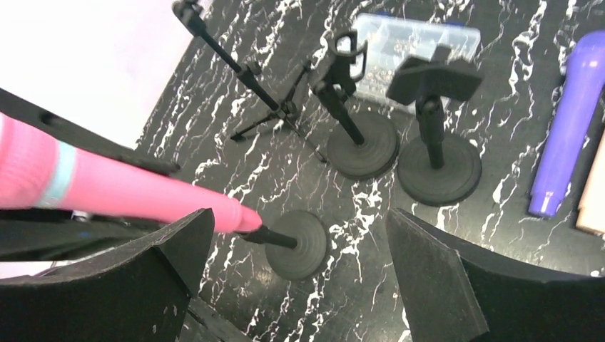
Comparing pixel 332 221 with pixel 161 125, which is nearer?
pixel 332 221

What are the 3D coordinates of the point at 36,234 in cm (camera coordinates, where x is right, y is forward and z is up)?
(-15.2, 17.4, -3.4)

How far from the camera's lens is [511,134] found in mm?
411

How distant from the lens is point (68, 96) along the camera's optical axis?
669mm

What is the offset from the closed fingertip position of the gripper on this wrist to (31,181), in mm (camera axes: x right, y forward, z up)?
(-132, 2, 15)

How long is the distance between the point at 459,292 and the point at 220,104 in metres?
0.658

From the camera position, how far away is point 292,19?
2.175 feet

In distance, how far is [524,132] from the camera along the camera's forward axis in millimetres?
405

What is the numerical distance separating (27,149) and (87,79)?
67.3cm

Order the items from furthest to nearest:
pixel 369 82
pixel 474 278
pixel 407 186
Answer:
pixel 369 82 → pixel 407 186 → pixel 474 278

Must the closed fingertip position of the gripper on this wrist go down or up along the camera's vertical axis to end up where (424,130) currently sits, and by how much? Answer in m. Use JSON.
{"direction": "up", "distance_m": 0.064}

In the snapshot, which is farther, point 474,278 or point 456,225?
point 456,225

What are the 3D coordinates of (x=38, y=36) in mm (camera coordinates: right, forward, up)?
(-516, 598, 269)

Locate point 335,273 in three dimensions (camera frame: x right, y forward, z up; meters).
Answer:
(0.048, 0.452, -0.146)

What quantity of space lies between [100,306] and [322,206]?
43.5cm

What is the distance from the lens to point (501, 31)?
46.0cm

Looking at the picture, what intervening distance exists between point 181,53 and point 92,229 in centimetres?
72.6

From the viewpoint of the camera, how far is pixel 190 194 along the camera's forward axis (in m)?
0.227

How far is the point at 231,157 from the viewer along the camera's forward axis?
2.000 feet

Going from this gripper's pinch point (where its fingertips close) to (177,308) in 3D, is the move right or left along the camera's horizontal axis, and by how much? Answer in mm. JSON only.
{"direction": "left", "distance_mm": 42}

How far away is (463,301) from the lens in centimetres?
7.8

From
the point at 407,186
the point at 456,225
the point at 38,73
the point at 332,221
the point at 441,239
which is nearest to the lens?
the point at 441,239

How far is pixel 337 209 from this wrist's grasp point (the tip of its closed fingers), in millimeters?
340

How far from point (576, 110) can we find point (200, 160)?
60.7 cm

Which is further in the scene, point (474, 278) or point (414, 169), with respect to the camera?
point (414, 169)

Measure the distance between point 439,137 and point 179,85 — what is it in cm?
64.9

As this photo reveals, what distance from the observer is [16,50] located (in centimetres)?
58.0
